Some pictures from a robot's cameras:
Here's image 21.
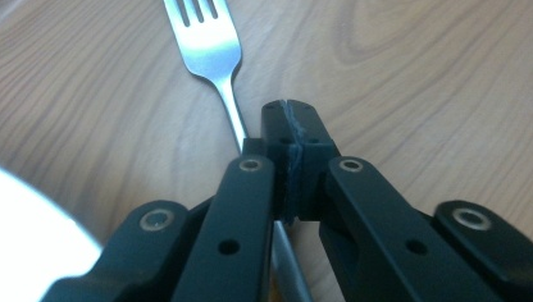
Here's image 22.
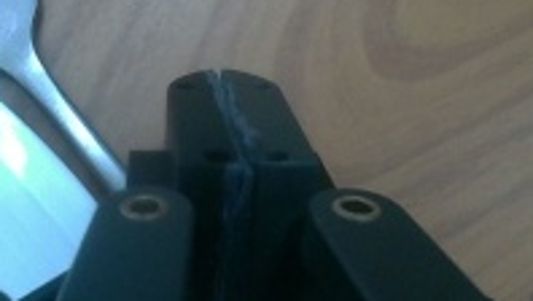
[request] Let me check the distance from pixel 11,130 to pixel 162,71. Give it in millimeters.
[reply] 39mm
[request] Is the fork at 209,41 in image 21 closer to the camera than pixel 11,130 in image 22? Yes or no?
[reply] no
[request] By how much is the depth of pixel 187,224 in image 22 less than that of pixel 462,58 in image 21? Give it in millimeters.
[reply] 45mm
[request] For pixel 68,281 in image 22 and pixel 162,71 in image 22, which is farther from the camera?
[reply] pixel 162,71 in image 22
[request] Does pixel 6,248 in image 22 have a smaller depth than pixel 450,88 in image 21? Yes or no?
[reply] yes
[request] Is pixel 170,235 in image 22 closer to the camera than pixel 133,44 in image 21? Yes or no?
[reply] yes
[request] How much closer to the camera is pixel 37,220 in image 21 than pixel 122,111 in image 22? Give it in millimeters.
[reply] 31mm
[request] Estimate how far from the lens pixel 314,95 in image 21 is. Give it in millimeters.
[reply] 112mm
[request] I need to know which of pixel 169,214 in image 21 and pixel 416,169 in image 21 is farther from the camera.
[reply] pixel 416,169 in image 21
